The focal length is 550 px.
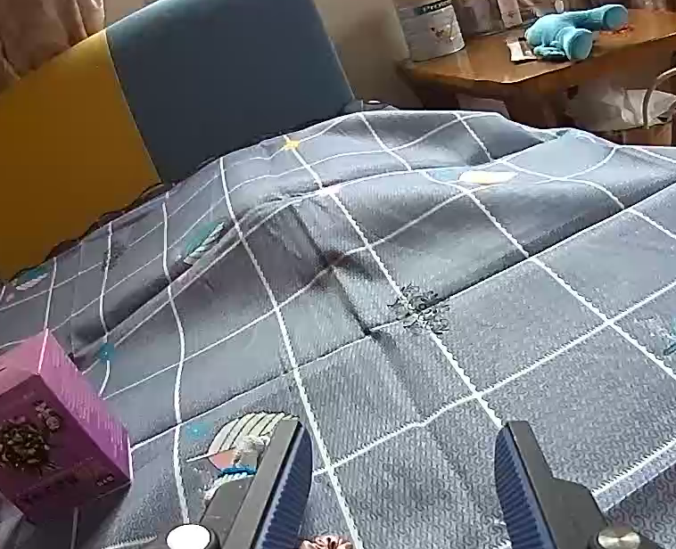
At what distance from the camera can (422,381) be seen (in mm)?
356

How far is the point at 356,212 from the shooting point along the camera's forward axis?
0.530 metres

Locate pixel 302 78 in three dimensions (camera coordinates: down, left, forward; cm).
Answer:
(-34.5, 6.8, 92.5)

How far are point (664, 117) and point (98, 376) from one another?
3.250 feet

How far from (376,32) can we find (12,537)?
120.9cm

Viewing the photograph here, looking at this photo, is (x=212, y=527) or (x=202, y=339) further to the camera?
(x=202, y=339)

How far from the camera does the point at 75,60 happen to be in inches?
34.50

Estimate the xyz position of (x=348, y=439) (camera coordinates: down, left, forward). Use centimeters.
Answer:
(10.6, -0.5, 34.1)

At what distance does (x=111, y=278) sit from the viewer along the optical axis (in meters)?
0.689

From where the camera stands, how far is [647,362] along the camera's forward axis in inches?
11.58

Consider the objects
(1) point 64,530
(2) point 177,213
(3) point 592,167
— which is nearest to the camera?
(1) point 64,530

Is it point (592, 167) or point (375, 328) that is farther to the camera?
point (592, 167)

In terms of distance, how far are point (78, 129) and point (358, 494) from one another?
0.848 metres

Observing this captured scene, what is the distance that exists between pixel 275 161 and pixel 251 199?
13.0cm

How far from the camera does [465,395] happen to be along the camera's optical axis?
0.333 metres

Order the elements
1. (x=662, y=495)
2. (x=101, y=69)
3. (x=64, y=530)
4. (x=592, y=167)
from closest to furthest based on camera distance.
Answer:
(x=662, y=495)
(x=64, y=530)
(x=592, y=167)
(x=101, y=69)

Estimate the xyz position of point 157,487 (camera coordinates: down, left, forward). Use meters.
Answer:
(0.151, 0.133, 0.359)

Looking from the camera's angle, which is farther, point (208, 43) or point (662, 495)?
point (208, 43)

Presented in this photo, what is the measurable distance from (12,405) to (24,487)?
0.257 ft

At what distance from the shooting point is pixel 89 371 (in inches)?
22.24

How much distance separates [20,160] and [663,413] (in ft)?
3.379

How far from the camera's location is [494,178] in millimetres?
531

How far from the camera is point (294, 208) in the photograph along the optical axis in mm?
562
